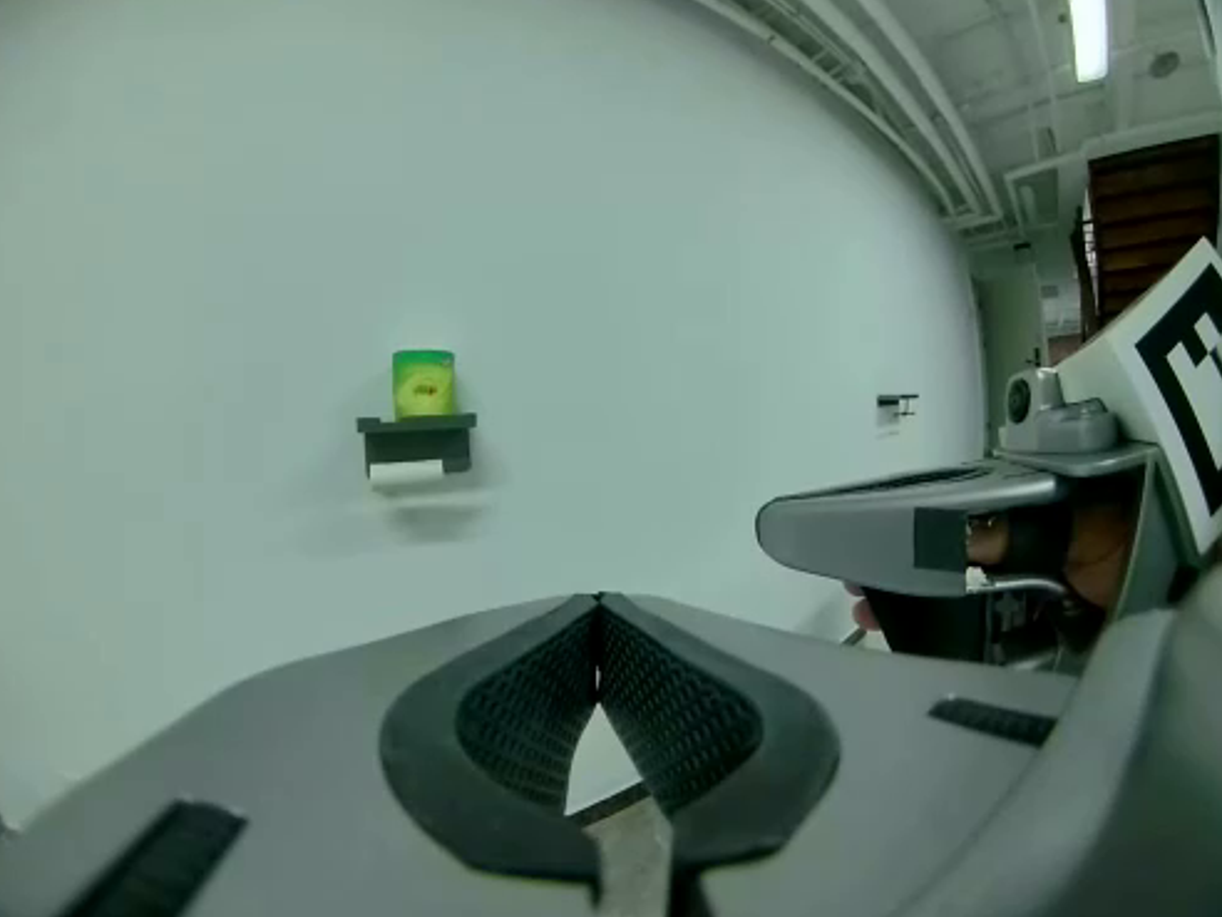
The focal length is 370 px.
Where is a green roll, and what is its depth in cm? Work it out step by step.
Location: (420, 374)
Endpoints: (422, 350), (425, 415)
Apparent size = sqrt((425 - 422)^2 + (415 - 350)^2) = 65 px
True size: about 9.2 cm
Depth = focal length * true size / apparent size = 370 * 9.2 / 65 = 52.4 cm
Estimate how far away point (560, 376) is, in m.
0.688
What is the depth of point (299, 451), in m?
0.487
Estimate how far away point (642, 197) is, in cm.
77.8
